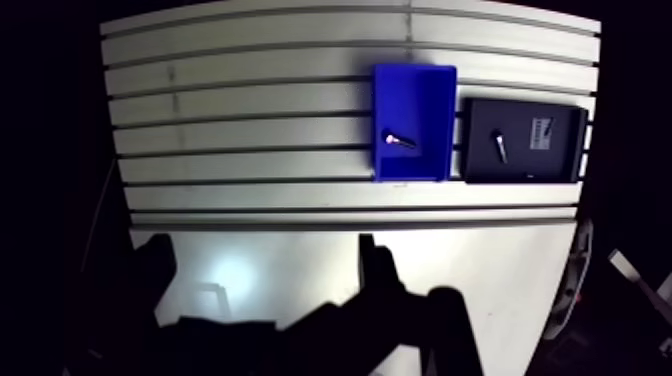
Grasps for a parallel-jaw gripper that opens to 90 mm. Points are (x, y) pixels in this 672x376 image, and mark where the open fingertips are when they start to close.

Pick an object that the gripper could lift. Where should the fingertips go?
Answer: [[428, 102], [462, 103]]

